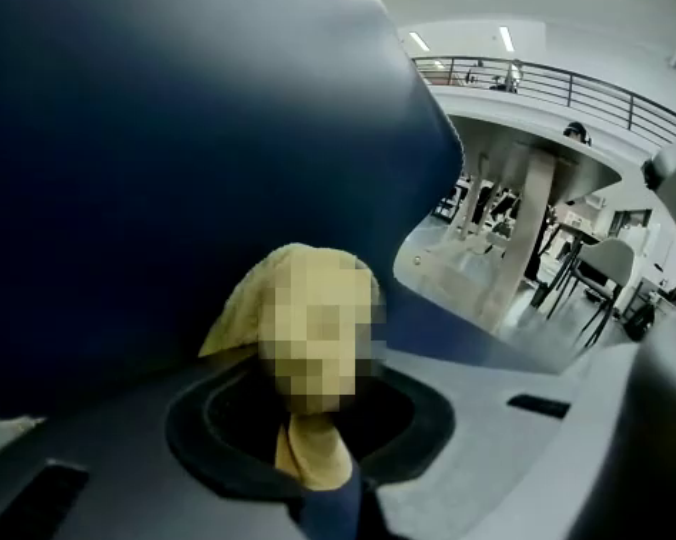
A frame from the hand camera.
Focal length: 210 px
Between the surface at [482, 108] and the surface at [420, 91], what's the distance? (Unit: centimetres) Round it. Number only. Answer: 517
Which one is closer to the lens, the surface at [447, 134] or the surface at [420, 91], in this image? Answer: surface at [420, 91]
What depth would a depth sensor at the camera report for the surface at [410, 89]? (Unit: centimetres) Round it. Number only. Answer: 21
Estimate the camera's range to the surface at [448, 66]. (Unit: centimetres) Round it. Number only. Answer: 356
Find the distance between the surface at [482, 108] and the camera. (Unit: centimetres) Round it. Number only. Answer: 331
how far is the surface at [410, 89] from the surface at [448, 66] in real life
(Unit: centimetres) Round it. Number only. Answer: 619
